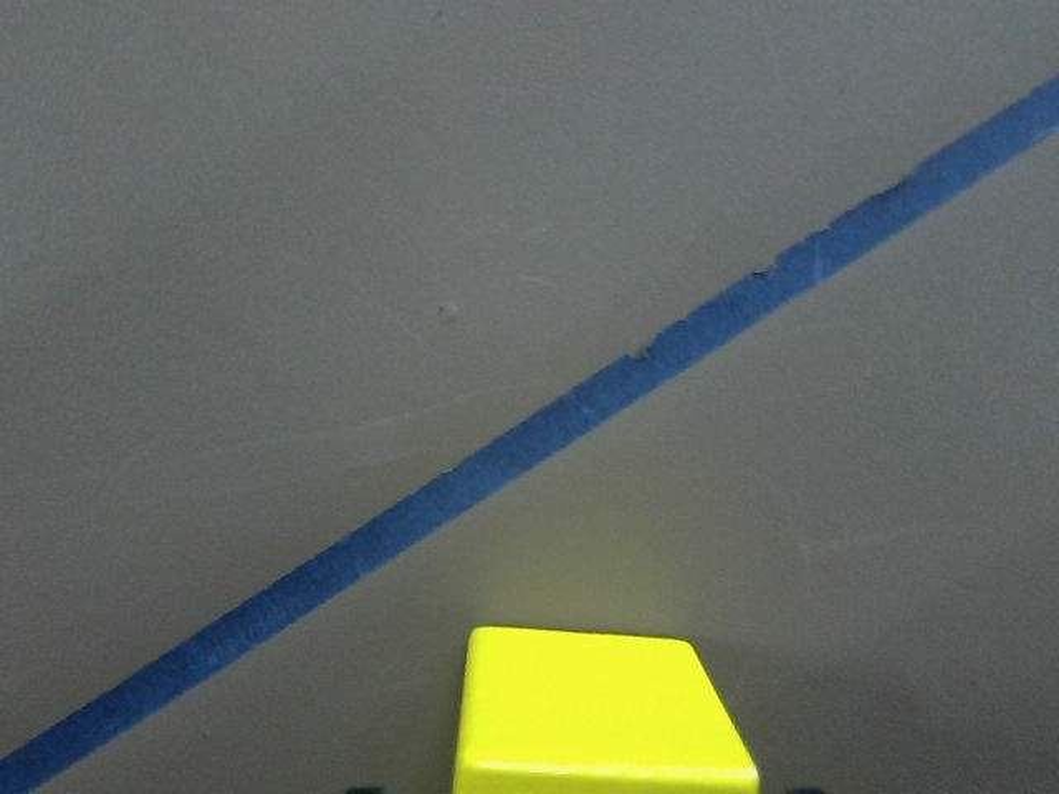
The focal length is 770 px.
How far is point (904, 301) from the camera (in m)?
0.17
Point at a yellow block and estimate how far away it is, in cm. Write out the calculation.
Location: (571, 712)
Endpoints: (462, 710), (723, 710)
Apparent span = 723 - 462 = 261 px
Real span ≈ 4.8 cm
Distance from the camera = focal length × real span / apparent span = 770 × 4.8 / 261 = 14.2 cm
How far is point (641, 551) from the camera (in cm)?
17.0
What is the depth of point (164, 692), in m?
0.17
